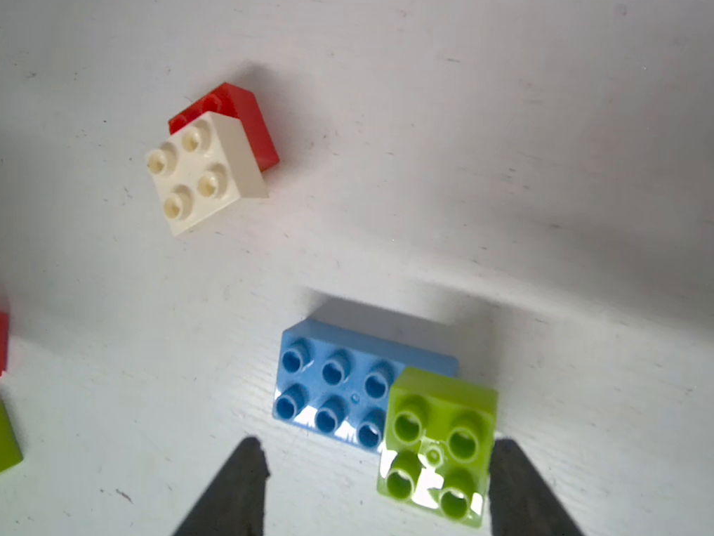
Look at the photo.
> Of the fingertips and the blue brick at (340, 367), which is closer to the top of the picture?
The blue brick at (340, 367)
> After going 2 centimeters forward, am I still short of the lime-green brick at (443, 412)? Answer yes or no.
Yes
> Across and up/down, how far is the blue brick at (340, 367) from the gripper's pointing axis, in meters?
Left 0.010 meters / down 0.033 meters
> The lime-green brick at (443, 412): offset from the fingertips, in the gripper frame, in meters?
Right 0.022 meters / down 0.026 meters / forward 0.035 meters
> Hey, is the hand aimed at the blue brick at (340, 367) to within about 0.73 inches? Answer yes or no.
No
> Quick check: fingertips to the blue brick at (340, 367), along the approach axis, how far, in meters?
0.058 meters
